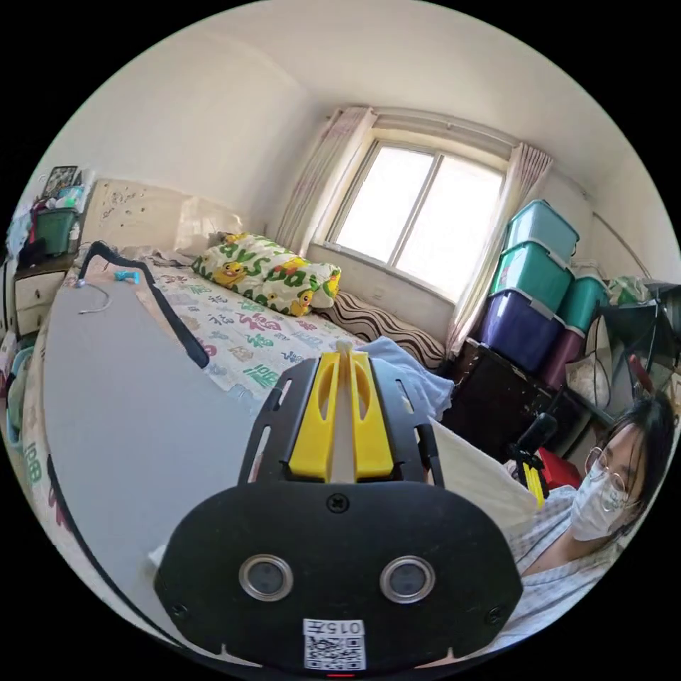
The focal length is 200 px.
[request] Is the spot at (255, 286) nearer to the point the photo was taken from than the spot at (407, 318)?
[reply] Yes
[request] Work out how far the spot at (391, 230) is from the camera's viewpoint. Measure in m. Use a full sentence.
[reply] Along the camera's viewing axis, the spot at (391, 230) is 2.22m out.
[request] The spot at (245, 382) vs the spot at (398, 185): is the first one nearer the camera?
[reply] Yes
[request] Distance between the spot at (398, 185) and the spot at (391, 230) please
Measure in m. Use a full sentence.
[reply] The spot at (398, 185) and the spot at (391, 230) sit about 0.70m from each other.
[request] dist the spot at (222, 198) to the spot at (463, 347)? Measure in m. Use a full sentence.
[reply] The distance of the spot at (222, 198) from the spot at (463, 347) is about 3.24m.
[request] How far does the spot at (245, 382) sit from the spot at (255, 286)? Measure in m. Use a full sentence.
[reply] distance from the spot at (255, 286) to the spot at (245, 382) is roughly 1.11m
